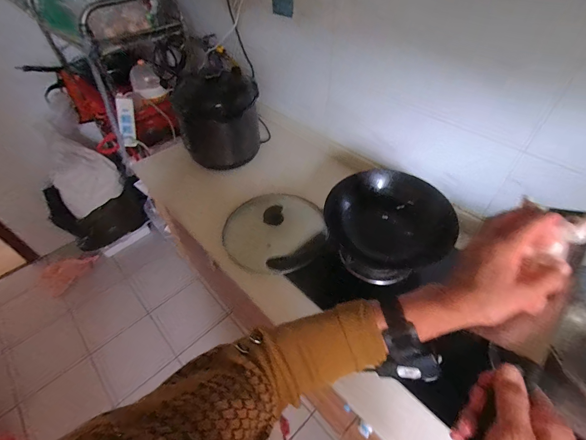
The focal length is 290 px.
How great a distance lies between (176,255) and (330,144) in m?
1.061

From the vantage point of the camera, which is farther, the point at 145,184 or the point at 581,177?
the point at 145,184

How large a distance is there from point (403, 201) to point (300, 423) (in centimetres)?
102.4

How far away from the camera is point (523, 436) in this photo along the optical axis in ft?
0.805

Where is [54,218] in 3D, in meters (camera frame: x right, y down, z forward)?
(-1.462, -0.008, 1.799)

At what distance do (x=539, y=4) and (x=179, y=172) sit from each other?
1330 millimetres

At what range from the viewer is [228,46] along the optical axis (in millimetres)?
1130

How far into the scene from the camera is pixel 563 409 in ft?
1.506

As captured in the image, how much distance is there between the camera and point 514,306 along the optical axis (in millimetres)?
303

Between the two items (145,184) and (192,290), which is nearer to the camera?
(145,184)

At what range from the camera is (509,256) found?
30.4 cm

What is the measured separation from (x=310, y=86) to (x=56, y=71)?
1.287 m

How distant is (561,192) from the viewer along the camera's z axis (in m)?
1.025

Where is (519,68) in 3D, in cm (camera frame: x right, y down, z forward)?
(67.3, -44.9, 87.2)

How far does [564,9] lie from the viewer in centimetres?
76.2

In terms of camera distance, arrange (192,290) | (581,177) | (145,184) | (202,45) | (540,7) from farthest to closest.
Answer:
1. (192,290)
2. (145,184)
3. (202,45)
4. (581,177)
5. (540,7)

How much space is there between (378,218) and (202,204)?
2.852ft

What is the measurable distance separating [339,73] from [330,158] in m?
0.299

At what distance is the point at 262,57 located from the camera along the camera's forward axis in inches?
44.07

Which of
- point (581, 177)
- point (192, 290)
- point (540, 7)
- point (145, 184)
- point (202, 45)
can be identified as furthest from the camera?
point (192, 290)

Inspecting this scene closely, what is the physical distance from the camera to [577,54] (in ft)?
2.665

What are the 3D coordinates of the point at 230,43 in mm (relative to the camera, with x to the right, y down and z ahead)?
(-238, -675, 1121)

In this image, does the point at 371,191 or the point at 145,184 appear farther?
the point at 145,184
